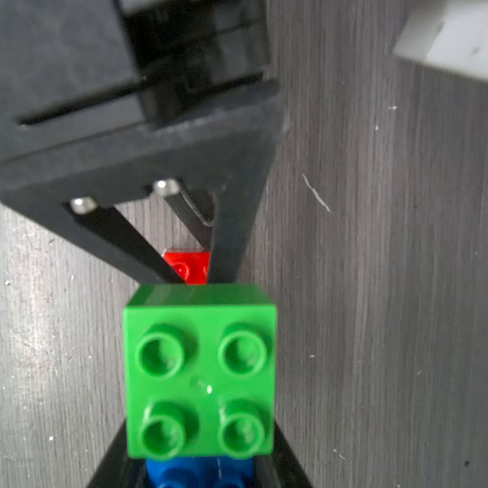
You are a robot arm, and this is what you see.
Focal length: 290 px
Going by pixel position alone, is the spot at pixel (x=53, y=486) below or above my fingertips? Below.
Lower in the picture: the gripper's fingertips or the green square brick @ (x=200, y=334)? The gripper's fingertips.
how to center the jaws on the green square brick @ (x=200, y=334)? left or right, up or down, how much Left: 0.2 centimeters / up: 4.6 centimeters.
